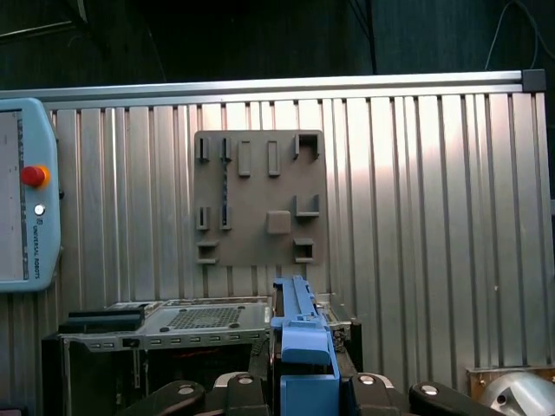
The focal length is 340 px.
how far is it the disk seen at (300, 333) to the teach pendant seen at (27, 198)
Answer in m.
0.545 m.

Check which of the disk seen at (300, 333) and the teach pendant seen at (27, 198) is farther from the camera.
The teach pendant.

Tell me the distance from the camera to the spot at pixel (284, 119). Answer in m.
0.560 m.

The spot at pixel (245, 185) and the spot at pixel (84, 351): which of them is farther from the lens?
The spot at pixel (245, 185).

